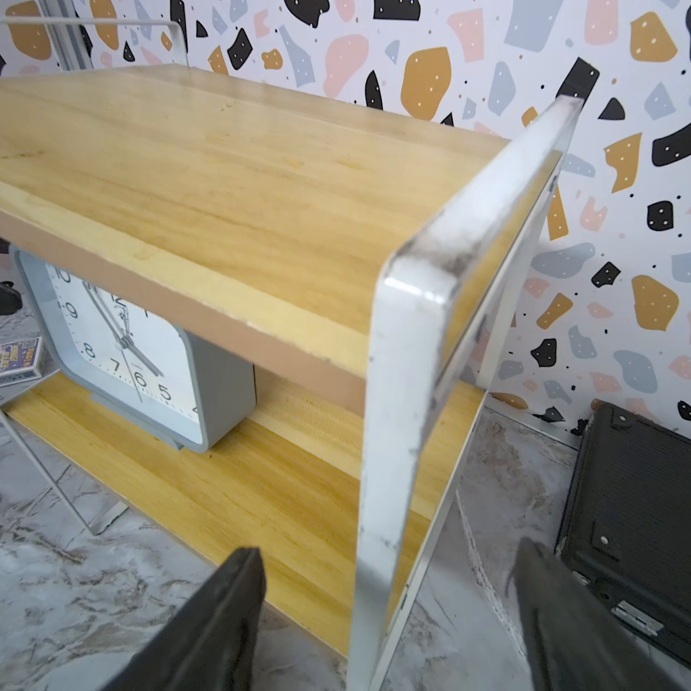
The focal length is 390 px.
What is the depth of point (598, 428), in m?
0.44
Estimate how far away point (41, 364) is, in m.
0.50
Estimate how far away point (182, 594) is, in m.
0.34
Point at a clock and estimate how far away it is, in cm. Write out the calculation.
Pixel: (158, 380)
Endpoints: (34, 314), (241, 419)
Size in pixels = sqrt((241 - 34)^2 + (419 - 314)^2) = 232 px
Actual size ≈ 15.8 cm
Depth = focal length * actual size / size in pixels = 390 * 15.8 / 232 = 26.6 cm
